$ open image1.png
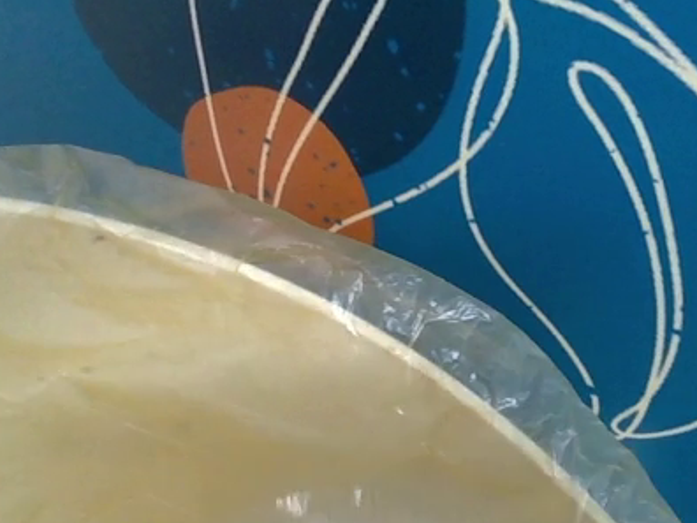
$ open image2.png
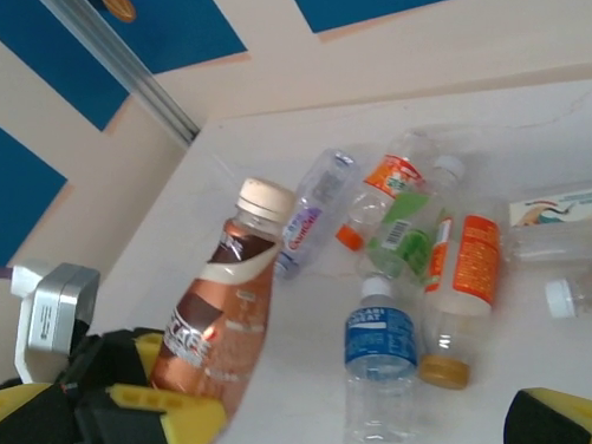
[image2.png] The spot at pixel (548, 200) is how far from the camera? 39.6 cm.
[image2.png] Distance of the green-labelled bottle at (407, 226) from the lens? 45.7 cm.
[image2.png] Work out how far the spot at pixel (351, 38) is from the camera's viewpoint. 61.9 cm.
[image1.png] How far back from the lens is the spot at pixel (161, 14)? 16.9 cm.
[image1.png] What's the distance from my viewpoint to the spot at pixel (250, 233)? 12.5 cm.
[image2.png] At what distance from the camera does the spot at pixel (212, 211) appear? 73.9 cm.
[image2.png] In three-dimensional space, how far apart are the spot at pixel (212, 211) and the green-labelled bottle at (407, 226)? 37.2 cm.
